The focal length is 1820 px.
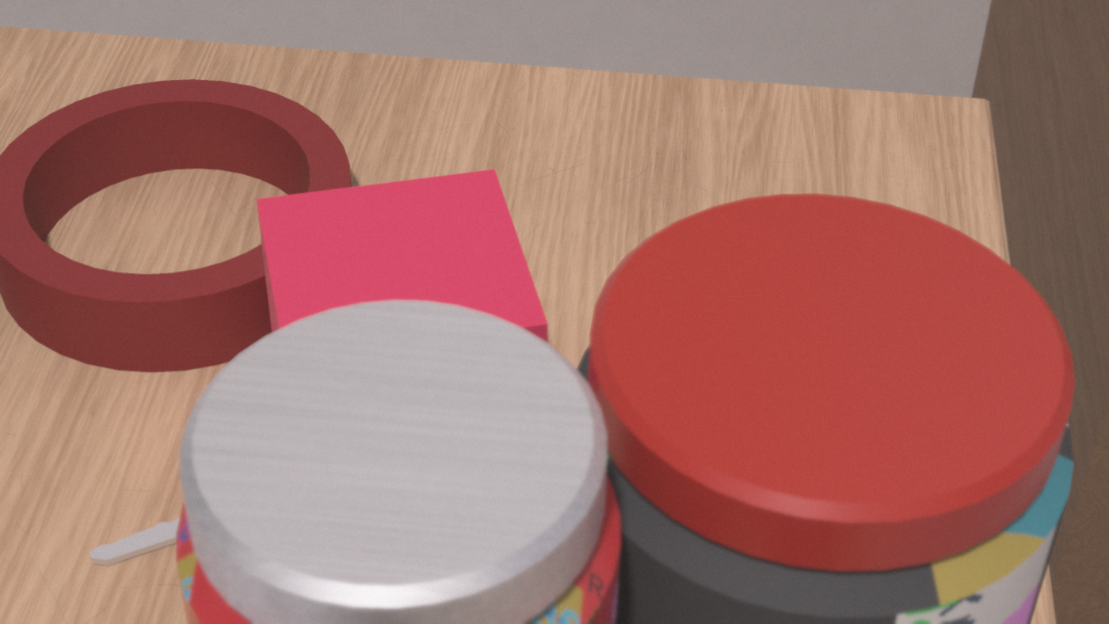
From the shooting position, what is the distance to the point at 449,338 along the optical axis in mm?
275

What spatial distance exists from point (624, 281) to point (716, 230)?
22mm

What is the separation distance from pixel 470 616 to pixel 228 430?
0.046m

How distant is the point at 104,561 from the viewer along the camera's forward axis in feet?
1.370

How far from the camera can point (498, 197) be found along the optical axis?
431mm

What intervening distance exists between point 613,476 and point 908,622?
0.171 feet

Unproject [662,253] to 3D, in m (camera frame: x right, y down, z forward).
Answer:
(0.019, -0.010, 0.314)

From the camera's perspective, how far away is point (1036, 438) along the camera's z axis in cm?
28.2

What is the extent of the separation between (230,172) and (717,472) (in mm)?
290

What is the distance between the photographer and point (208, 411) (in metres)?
0.262

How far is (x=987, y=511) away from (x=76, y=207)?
32.0cm

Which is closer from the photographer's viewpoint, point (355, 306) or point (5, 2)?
point (355, 306)

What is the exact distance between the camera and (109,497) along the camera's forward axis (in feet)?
1.426

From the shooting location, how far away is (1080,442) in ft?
4.672

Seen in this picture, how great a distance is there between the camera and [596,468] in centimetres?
25.6

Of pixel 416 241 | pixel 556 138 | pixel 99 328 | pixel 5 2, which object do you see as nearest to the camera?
pixel 416 241

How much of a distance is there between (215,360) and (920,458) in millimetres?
239

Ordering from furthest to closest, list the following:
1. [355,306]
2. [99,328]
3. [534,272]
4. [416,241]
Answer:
1. [534,272]
2. [99,328]
3. [416,241]
4. [355,306]

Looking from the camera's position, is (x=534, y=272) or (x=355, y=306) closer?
(x=355, y=306)

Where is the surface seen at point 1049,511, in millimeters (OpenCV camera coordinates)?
(81, 32, 295)

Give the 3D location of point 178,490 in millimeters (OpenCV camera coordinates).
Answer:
(-90, 43, 437)

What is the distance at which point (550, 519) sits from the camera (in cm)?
24.8

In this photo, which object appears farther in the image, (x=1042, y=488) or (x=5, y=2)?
(x=5, y=2)
